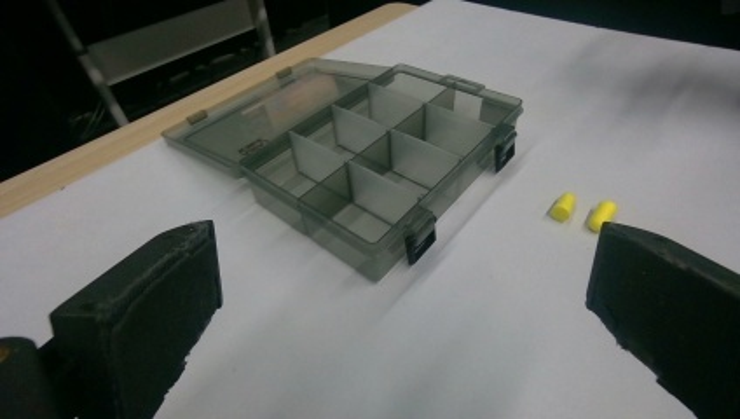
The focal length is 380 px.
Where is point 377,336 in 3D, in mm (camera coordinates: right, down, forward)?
(5, 75, 224)

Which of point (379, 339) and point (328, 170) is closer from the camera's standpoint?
point (379, 339)

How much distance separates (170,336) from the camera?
0.067 meters

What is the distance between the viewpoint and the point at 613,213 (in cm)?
26.7

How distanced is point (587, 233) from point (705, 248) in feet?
0.245

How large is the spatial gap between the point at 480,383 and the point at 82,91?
179.6cm

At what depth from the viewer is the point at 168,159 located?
0.351 m

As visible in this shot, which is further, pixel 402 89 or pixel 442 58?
pixel 442 58

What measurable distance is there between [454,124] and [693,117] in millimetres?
244

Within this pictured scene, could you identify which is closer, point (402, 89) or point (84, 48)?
point (402, 89)

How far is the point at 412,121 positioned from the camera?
0.317 meters

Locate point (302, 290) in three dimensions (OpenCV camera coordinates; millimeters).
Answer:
(-44, 53, 248)

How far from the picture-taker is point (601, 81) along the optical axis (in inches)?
16.28

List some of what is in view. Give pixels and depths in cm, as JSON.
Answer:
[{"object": "box", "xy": [376, 175], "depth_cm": 25.6}]

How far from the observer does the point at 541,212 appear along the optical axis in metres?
0.285

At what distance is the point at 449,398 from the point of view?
198mm

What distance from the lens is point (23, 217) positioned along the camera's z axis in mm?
310

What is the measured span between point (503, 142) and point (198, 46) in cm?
199.7
